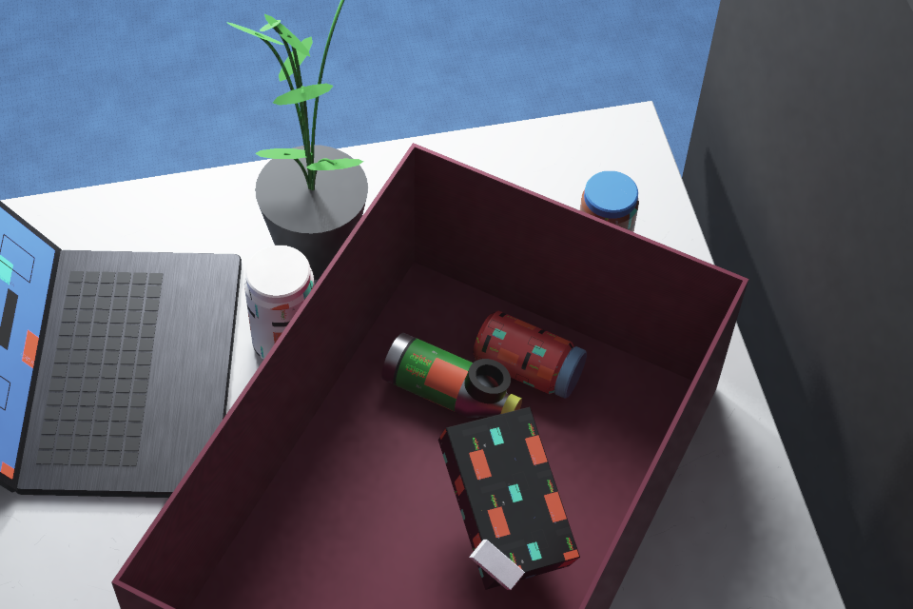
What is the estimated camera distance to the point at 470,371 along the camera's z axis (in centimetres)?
182.1

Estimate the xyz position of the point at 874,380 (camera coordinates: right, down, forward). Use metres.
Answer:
(0.449, 0.081, 1.767)

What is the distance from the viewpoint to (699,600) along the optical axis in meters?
1.763

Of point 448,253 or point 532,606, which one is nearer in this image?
point 532,606

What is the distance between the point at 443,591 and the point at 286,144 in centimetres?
136.0

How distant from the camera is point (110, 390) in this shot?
1880mm

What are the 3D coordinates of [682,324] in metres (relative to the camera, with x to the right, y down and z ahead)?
(0.253, 0.022, 1.843)

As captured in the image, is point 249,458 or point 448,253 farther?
point 448,253

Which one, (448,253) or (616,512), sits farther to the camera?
(448,253)

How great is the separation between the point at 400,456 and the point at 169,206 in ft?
1.510

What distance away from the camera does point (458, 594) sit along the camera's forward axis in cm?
175.8

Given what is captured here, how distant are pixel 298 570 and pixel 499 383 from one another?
0.993 feet

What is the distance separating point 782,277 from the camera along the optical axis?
200.0 centimetres

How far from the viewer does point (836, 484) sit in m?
1.934

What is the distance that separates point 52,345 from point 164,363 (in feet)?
0.437

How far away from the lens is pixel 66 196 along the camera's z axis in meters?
2.054

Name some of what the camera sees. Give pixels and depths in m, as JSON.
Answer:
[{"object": "box", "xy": [509, 492], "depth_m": 1.701}]

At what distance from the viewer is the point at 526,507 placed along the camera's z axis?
1699 mm
